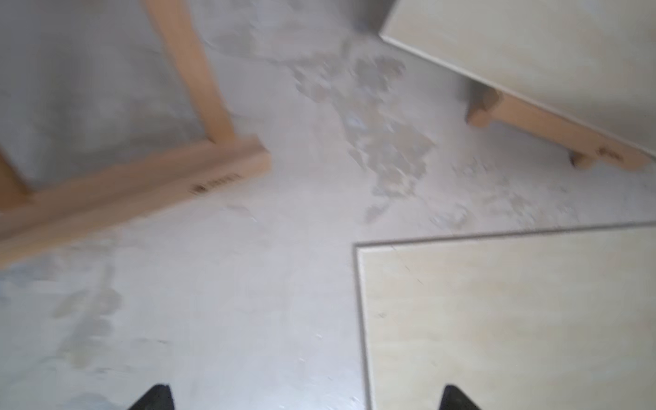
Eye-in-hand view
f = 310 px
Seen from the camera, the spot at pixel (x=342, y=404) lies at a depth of 27.0cm.
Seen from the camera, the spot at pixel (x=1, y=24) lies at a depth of 24.4cm.
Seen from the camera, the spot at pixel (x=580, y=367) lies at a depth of 35.3cm.
